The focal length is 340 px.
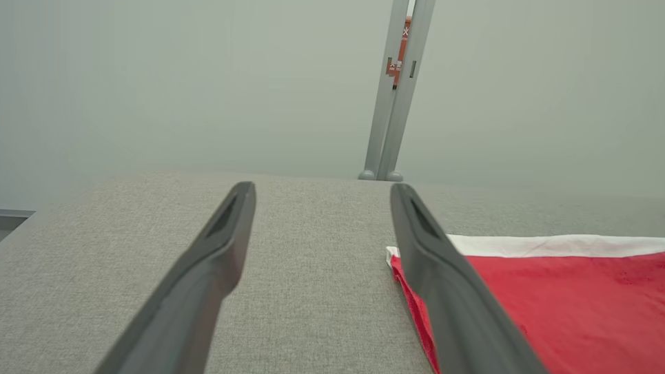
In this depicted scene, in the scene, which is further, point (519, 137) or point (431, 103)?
point (519, 137)

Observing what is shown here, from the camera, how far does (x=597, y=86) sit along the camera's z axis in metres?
0.766

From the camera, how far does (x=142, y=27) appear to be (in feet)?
1.998

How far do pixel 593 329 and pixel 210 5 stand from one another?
0.706 meters

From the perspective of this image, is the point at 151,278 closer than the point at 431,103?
Yes

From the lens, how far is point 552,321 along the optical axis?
0.256 meters

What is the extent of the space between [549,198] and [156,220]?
0.542m

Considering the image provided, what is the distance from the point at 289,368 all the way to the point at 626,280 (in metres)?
0.298

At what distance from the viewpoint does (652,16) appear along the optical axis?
698 millimetres

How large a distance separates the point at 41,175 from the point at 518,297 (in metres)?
0.957

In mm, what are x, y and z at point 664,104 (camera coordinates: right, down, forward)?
(792, -197, 805)

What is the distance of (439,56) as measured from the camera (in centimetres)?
69.8

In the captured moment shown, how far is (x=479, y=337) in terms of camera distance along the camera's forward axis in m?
0.063

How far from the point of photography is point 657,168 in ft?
2.954

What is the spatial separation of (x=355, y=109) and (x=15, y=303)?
63.3 cm

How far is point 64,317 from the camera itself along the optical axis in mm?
241

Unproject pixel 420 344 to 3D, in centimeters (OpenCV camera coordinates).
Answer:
(6.6, 11.8, 25.9)

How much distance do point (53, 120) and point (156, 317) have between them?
85.7 centimetres

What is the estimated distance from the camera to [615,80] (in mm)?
762

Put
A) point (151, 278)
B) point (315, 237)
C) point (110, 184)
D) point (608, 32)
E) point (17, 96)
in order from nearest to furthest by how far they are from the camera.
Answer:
1. point (151, 278)
2. point (315, 237)
3. point (110, 184)
4. point (17, 96)
5. point (608, 32)

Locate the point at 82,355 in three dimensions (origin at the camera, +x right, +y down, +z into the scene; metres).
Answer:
(-0.171, 0.116, 0.218)

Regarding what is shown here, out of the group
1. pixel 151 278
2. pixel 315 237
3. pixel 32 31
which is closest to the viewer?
pixel 151 278
